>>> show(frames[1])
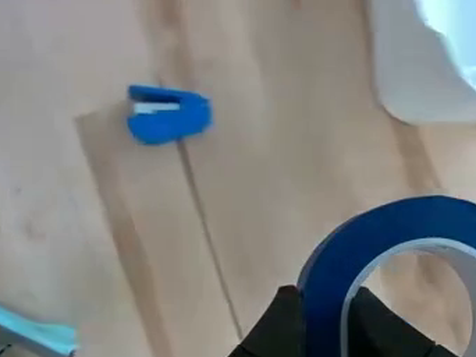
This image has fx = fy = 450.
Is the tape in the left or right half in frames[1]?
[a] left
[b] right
[b]

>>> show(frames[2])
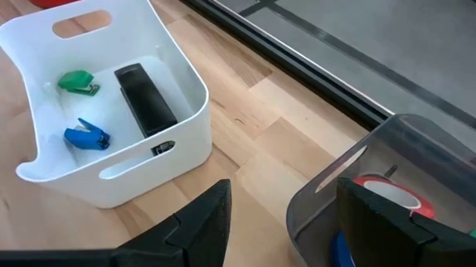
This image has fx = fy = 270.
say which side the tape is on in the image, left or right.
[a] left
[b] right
[b]

